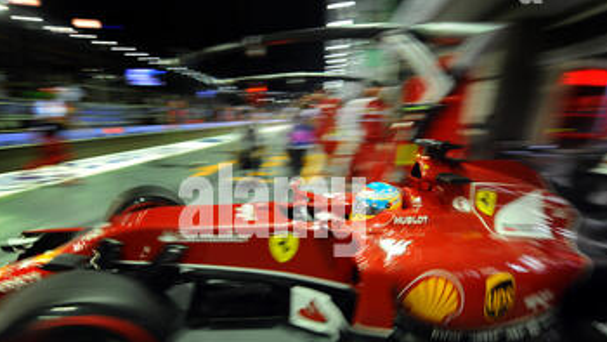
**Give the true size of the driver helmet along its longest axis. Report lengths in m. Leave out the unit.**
0.30

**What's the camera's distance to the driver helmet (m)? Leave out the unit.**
2.58

